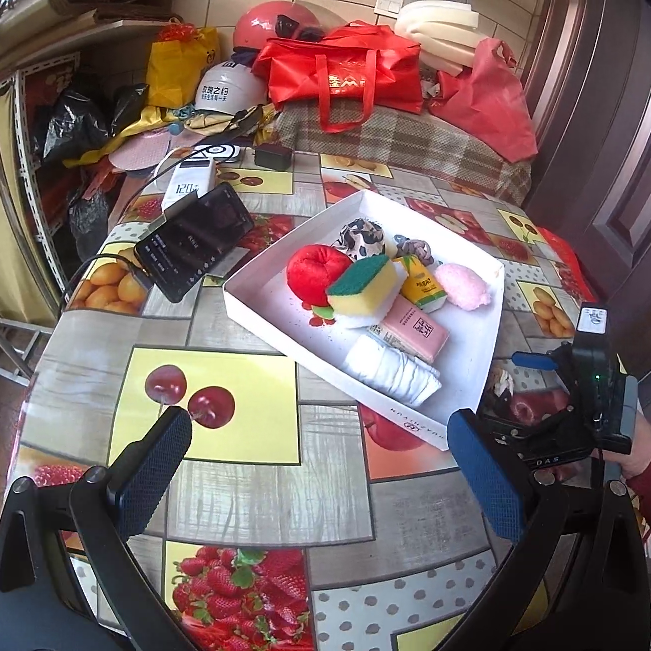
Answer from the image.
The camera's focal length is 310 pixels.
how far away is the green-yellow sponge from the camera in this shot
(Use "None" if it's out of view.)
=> Approximately 0.254 meters.
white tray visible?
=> Yes.
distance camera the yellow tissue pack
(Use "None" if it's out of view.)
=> Roughly 0.338 meters.
